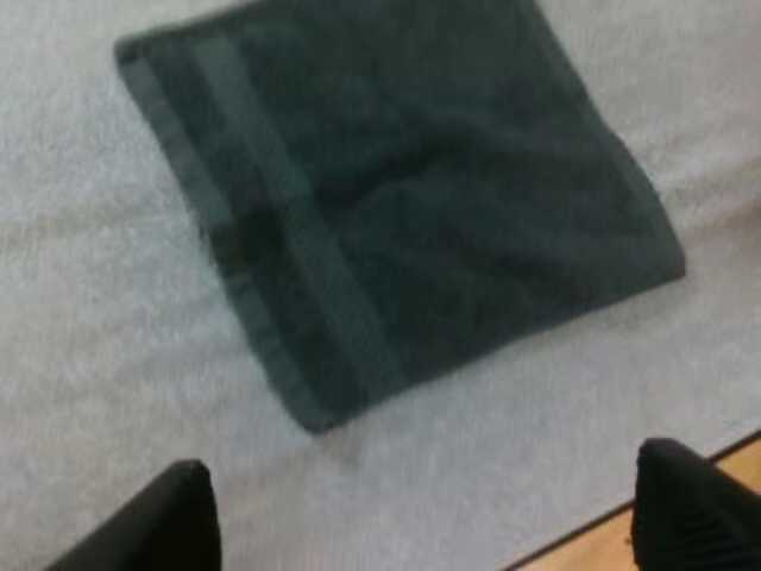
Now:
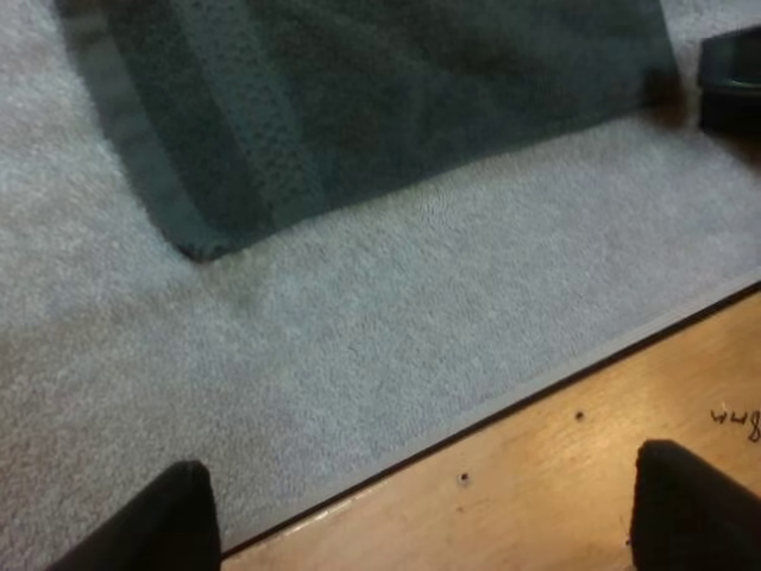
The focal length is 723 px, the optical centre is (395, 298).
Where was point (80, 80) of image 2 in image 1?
[235, 317]
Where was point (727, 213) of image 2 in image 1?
[746, 361]
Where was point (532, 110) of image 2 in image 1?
[560, 297]
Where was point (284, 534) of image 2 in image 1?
out of view
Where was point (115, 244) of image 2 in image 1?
[260, 427]
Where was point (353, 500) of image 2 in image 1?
out of view
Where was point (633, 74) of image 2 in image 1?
[643, 259]
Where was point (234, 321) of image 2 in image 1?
[343, 476]
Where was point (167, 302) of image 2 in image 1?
[295, 466]
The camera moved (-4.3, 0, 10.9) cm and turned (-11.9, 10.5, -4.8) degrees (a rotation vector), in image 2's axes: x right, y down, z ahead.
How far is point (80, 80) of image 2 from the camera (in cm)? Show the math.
Match in image 1: (235, 317)
Lens distortion: small
With the camera's turn undone = (235, 317) rotated by (11.9, -10.5, 4.8) degrees = (89, 141)
Shift in y = 141 - 80 = 61 px
Pixels from centre = 141 - 298 = -157 px
Depth = (focal length × move down - pixels from centre × move ahead) / shift = (723 × 0 - (-157) × 10.9) / 61 = (0 - (-1711.3)) / 61 = 1711.3 / 61 = 28.1 cm
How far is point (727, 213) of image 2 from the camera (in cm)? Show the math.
Match in image 1: (746, 361)
Lens distortion: small
With the camera's turn undone = (746, 361) rotated by (11.9, -10.5, 4.8) degrees = (594, 233)
Shift in x = 594 - 727 = -133 px
Pixels from centre = 594 - 395 = 199 px
Depth = (focal length × move right - pixels from centre × move ahead) / shift = (723 × (-4.3) - 199 × 10.9) / (-133) = (-3108.9 - 2169.1) / (-133) = -5278 / (-133) = 39.7 cm
